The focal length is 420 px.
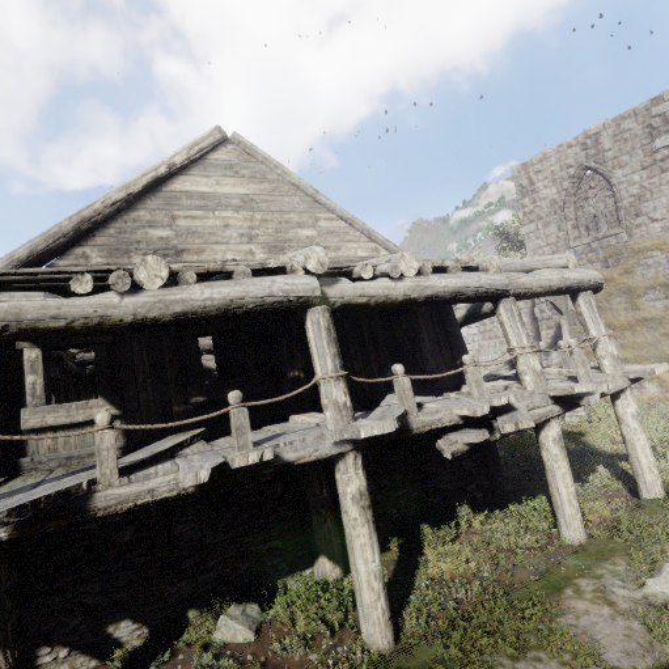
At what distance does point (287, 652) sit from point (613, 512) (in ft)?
23.2

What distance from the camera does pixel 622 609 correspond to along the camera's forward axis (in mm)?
5131

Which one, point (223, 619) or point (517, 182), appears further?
point (517, 182)

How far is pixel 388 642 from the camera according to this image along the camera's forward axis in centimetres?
527

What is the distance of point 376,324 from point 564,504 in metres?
4.96

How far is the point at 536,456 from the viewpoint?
533 inches

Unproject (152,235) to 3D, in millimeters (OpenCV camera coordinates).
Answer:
(-3430, -1855, 7896)

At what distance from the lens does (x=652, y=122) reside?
16.3m

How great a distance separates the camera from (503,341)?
22.7 meters

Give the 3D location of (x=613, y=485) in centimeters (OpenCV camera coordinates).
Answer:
(642, 349, 965)

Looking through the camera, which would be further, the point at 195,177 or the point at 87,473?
the point at 195,177

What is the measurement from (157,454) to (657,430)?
1421 cm

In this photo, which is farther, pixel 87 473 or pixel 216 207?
pixel 216 207

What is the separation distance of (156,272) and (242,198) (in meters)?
3.95

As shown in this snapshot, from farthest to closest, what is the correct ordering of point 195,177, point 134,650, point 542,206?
point 542,206 > point 195,177 > point 134,650

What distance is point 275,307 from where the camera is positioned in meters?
5.90

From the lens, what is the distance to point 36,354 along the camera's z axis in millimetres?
6411

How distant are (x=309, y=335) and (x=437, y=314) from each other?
4965mm

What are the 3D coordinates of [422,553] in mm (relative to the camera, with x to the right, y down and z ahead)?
(1677, 4211, 7889)

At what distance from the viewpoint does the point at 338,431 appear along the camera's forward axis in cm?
553

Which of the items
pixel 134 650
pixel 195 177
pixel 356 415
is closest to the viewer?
pixel 134 650

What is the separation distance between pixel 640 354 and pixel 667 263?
3.49 m

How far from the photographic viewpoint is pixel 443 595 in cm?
639
